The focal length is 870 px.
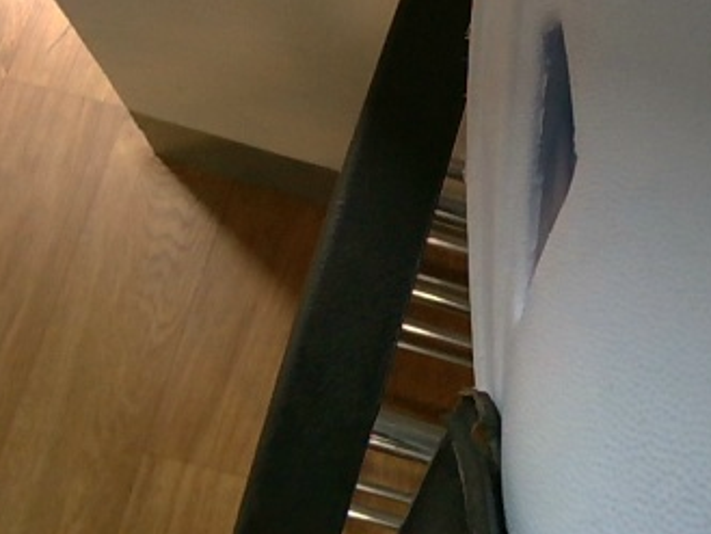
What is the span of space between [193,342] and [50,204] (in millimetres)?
153

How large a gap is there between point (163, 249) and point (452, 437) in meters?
0.609

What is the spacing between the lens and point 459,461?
0.081 metres

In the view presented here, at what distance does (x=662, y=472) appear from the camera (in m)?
0.059

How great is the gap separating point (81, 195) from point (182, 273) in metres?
0.099

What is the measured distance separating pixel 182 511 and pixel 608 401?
623 mm

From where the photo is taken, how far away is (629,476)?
6.1 cm

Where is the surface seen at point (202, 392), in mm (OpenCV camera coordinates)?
(-113, 93, 658)

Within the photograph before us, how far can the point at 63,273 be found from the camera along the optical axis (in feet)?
2.195

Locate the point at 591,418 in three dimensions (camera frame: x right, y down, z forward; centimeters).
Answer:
(1.8, 1.1, 6.5)

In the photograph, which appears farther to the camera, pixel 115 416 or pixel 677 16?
pixel 115 416

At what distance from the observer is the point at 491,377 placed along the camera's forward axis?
0.093 m

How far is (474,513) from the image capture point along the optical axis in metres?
0.073

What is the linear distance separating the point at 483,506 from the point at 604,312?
0.021 meters

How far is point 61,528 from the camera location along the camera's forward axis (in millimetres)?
643

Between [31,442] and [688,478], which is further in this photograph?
[31,442]

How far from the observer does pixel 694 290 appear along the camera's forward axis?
2.38 inches

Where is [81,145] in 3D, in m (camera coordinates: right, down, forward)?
(-0.211, -0.094, 0.685)

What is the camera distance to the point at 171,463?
0.651 m

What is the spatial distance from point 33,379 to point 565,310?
644mm
